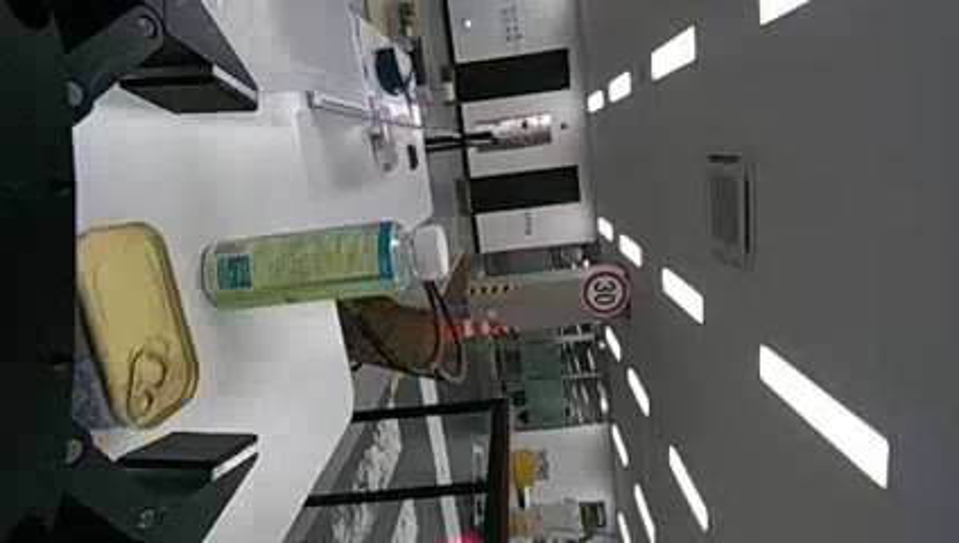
How long is the bottle in actual size?

Looks like 7.8 in.

How wide does the hand have to open to take the bottle?

Probably around 2.0 in.

